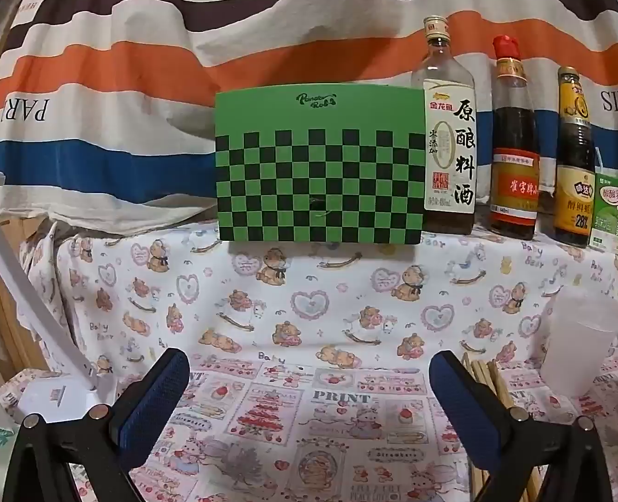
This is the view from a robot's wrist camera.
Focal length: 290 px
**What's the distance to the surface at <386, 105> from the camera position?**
19.9 cm.

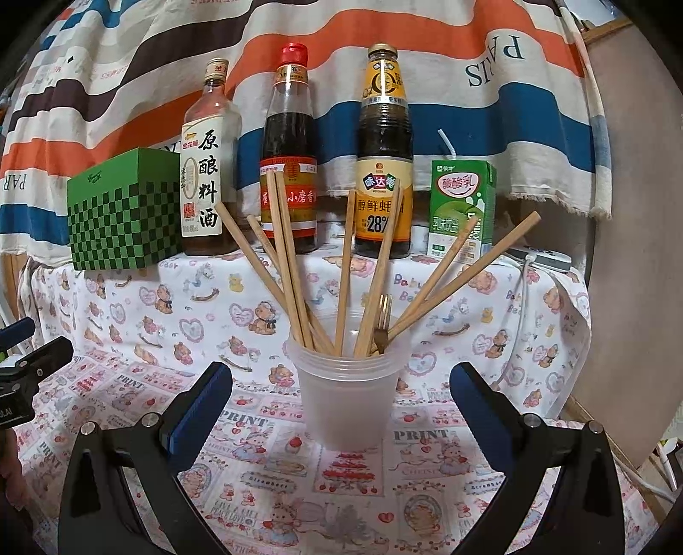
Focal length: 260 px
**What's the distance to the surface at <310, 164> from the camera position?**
25.3 cm.

